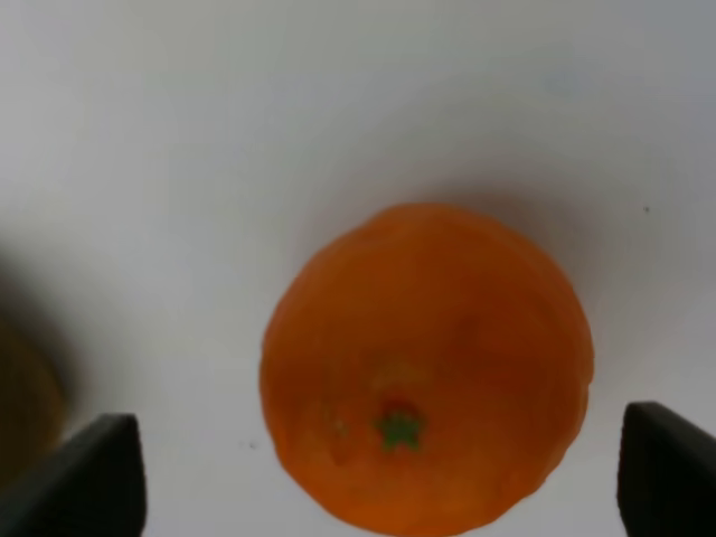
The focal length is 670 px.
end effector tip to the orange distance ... 19 mm
